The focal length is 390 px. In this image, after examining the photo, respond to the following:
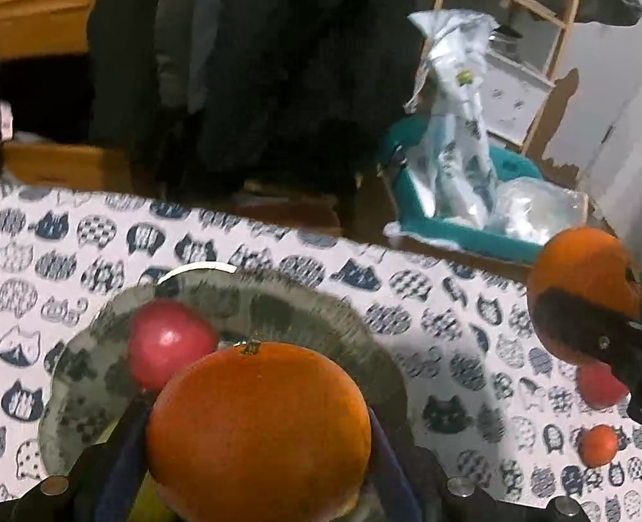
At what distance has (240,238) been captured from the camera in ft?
1.189

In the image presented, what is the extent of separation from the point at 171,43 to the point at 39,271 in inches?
13.60

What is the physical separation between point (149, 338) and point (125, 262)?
0.134 m

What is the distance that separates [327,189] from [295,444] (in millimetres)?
728

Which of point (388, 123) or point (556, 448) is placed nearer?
point (556, 448)

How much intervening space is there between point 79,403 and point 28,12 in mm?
654

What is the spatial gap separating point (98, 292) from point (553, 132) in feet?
6.295

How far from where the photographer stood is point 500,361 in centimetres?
35.2

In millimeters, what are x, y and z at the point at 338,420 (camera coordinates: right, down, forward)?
(5, 38, 89)

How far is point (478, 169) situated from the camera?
1.866 feet

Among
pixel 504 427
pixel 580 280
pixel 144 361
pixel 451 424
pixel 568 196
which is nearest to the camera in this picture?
pixel 580 280

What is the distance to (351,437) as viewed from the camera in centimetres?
8.9

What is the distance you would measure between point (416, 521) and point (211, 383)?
0.057 meters

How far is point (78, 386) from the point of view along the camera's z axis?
0.799 ft

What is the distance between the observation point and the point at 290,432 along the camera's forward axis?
82mm

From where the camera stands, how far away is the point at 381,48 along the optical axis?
50.4 centimetres

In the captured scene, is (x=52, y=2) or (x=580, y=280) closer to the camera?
(x=580, y=280)

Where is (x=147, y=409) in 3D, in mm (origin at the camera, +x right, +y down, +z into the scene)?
(-46, 40, 92)

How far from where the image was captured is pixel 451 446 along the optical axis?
0.866ft

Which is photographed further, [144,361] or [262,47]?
[262,47]

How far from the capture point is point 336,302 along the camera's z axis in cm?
29.6

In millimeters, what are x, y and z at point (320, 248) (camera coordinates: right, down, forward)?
(0, -11, 372)

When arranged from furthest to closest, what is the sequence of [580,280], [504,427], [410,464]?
1. [504,427]
2. [580,280]
3. [410,464]
